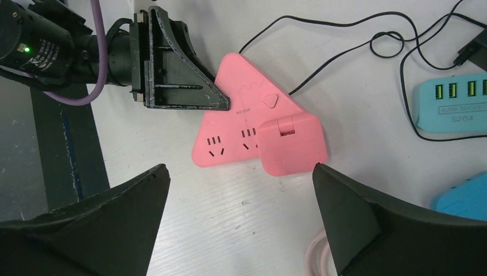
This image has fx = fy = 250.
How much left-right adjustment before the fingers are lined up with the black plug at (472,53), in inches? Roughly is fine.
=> 9 in to the right.
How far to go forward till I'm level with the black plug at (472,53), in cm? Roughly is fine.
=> ~13 cm.
